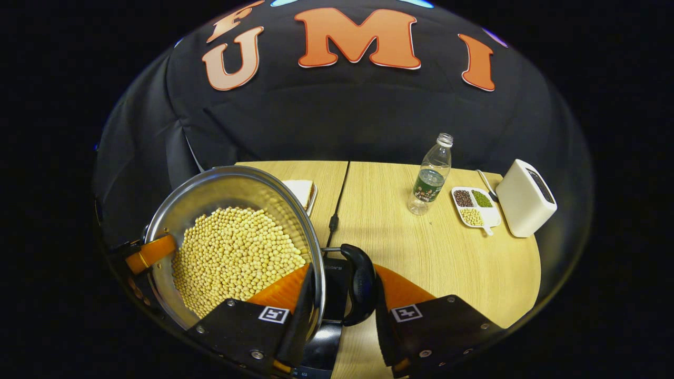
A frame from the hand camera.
What is the distance between the camera and the point at (423, 81)? In metres, please. Just the number.
0.361
distance camera the point at (407, 81)
In metres, please. Just the number.
0.376
Guess how far the point at (362, 137) is from the lens. In metres, please. Just the number.
0.551
Who's farther from the camera here, the point at (244, 110) or the point at (399, 291)?
point at (244, 110)
